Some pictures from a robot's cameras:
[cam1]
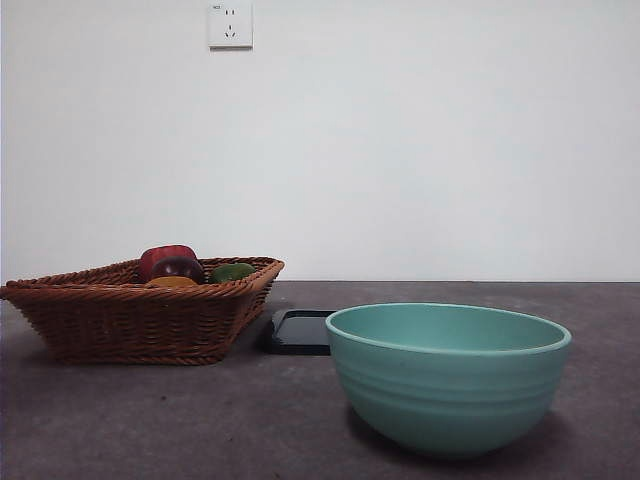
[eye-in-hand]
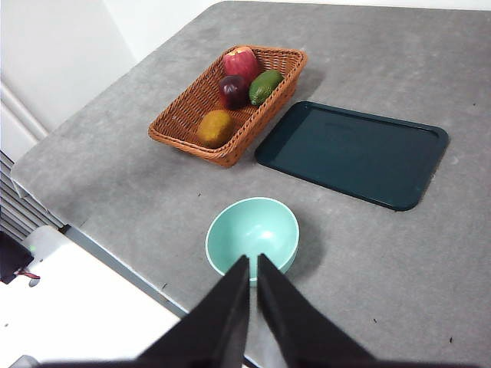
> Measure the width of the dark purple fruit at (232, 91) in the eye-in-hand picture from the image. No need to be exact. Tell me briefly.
Maybe 0.05 m.
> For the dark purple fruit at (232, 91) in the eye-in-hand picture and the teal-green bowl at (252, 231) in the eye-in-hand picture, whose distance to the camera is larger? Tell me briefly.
The farther one is the dark purple fruit.
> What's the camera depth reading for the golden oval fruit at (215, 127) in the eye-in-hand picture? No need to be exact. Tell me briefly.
It's 0.57 m away.
